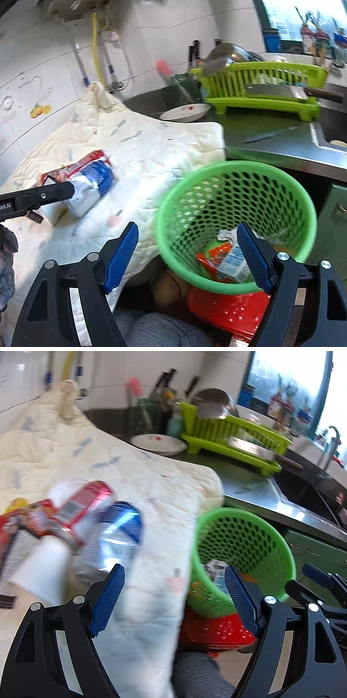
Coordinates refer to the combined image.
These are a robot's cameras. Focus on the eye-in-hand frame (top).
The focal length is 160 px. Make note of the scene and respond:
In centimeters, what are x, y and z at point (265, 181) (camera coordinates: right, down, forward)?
(19.2, 1.5, 30.5)

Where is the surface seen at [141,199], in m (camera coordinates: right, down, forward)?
(-0.055, 0.043, 0.273)

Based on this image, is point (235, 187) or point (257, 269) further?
point (235, 187)

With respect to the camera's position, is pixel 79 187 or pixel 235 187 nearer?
pixel 79 187

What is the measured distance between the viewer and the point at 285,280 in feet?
0.156

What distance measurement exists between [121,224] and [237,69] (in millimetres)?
490

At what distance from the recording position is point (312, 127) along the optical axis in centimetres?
31.7

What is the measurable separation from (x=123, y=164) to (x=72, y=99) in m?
0.473

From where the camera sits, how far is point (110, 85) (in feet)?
2.160

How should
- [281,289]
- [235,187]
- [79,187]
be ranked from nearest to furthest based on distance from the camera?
[281,289]
[79,187]
[235,187]

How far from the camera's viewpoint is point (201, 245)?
40.3 centimetres

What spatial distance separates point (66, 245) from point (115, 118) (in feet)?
1.667

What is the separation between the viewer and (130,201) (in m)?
0.269

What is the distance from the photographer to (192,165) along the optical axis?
35.2 centimetres

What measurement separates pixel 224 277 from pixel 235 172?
0.808 feet

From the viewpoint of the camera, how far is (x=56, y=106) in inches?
20.03

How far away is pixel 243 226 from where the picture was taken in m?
0.099
